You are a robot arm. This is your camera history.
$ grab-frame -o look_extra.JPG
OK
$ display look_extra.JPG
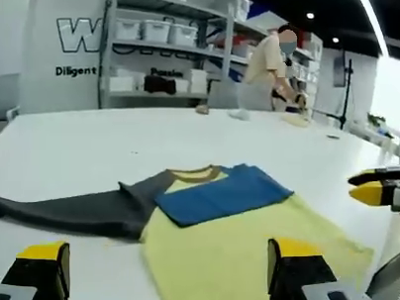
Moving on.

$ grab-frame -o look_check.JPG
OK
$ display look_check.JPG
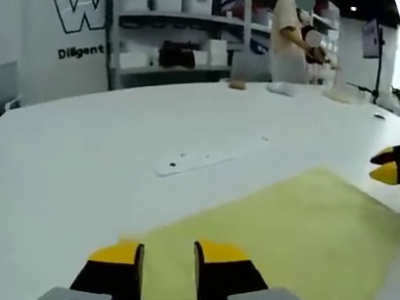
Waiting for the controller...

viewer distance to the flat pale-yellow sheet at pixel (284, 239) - 209 mm
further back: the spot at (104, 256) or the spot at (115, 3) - the spot at (115, 3)
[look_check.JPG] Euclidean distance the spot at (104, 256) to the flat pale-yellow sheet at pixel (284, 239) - 196 mm
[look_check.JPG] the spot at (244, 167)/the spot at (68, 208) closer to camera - the spot at (68, 208)
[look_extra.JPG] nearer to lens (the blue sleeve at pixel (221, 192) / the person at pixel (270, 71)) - the blue sleeve
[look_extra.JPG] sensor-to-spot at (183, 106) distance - 2980 mm
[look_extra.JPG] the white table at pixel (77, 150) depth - 508 mm
